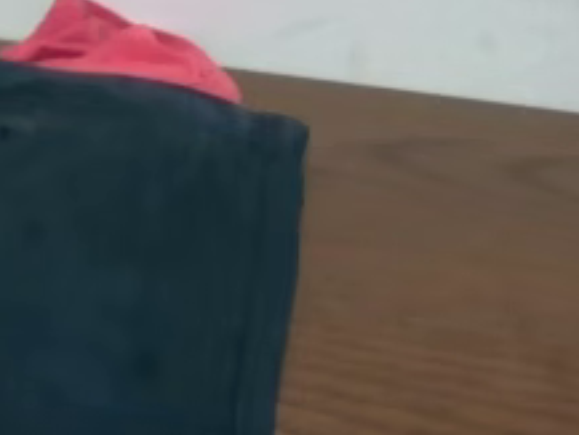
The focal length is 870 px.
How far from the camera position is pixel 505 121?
58.3 centimetres

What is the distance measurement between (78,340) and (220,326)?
0.206 feet

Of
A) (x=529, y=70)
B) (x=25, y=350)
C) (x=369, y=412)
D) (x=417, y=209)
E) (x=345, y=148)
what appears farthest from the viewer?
(x=529, y=70)

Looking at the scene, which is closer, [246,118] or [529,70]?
[246,118]

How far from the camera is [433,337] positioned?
387 mm

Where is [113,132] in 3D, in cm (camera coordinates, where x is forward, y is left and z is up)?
(42.7, 8.4, 4.2)

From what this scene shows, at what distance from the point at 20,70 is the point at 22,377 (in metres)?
0.239

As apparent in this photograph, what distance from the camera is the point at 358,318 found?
1.300 ft

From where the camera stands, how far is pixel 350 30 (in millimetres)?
604

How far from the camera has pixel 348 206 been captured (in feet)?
1.572

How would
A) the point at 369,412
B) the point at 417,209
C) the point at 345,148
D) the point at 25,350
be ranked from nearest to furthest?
1. the point at 25,350
2. the point at 369,412
3. the point at 417,209
4. the point at 345,148

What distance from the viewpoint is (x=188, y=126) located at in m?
0.454

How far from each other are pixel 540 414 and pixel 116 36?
0.392 meters

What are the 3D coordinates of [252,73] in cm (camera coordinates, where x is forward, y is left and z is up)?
(62.7, 2.5, 10.4)

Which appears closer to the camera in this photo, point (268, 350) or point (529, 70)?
point (268, 350)

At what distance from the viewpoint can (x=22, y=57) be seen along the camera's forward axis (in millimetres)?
567

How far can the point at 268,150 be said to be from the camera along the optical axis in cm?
47.9

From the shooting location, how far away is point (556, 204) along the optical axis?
1.623 feet

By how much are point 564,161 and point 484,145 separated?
52 mm

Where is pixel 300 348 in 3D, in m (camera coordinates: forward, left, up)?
(0.376, -0.006, -0.056)

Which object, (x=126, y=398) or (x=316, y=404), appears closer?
(x=126, y=398)

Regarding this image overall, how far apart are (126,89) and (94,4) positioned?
15.0cm

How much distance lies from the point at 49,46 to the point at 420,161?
253 mm
